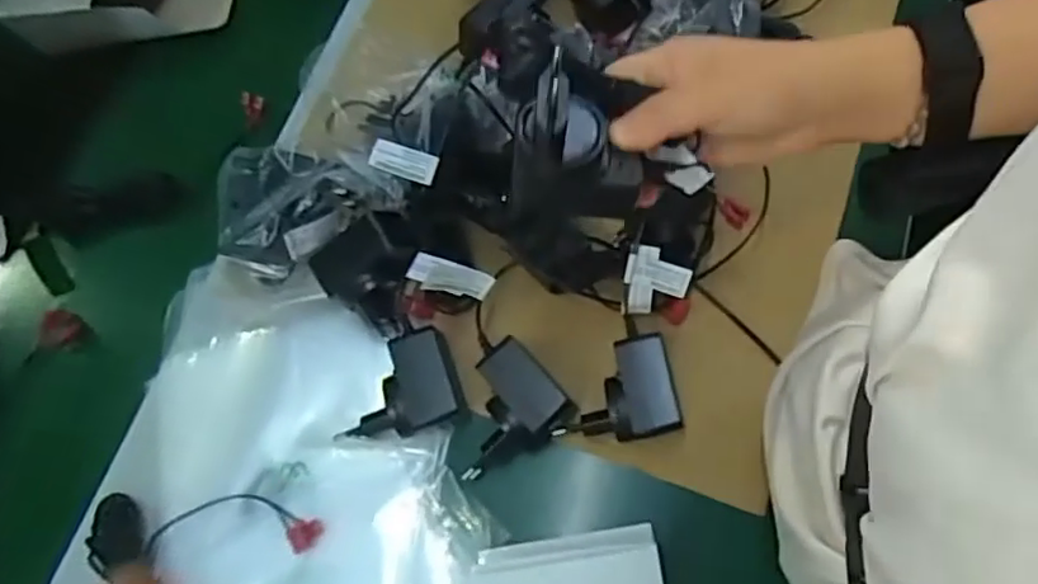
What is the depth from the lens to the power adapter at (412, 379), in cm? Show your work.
Edge pixels: (438, 330), (343, 435)
Physical size parallel to the image plane: about 8.7 cm
Size in the image = sqrt((438 - 343)^2 + (435 - 330)^2) = 142 px
Focal length: about 750 px
Distance = focal length * physical size / size in the image = 750 * 8.7 / 142 = 46.0 cm
